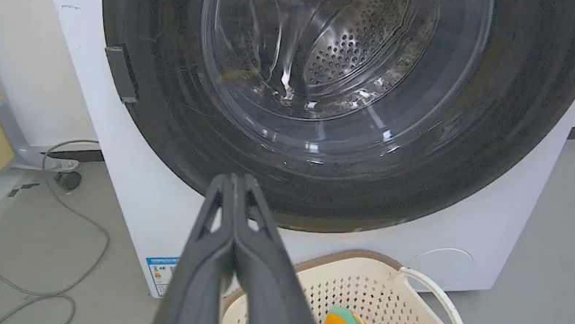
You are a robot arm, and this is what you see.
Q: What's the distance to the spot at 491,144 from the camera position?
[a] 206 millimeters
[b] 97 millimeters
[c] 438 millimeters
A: [c] 438 millimeters
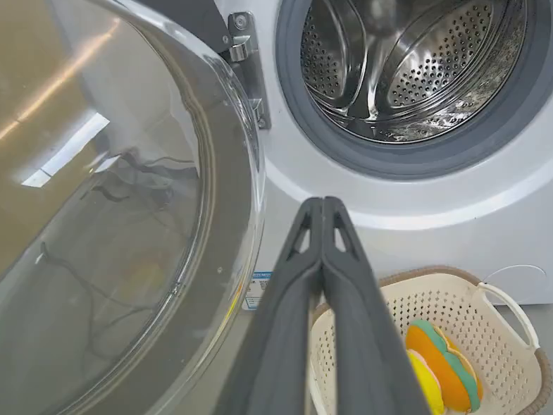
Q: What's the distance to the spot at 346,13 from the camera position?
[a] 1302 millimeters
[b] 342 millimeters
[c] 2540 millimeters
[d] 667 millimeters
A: [d] 667 millimeters
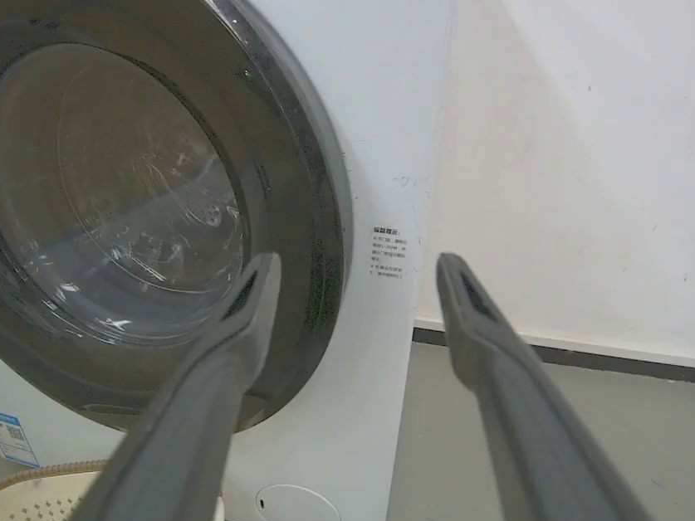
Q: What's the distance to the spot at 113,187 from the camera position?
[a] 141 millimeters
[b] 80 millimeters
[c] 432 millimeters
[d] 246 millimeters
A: [c] 432 millimeters
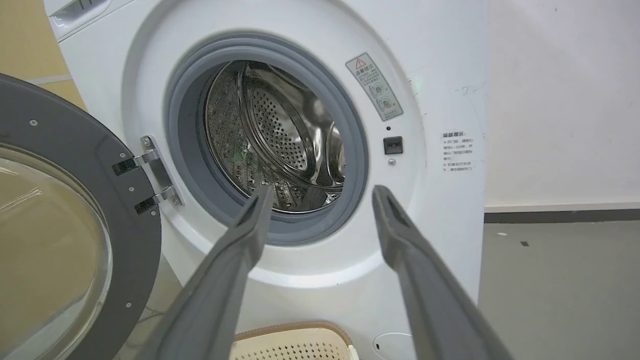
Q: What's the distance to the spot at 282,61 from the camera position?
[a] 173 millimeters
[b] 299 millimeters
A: [b] 299 millimeters
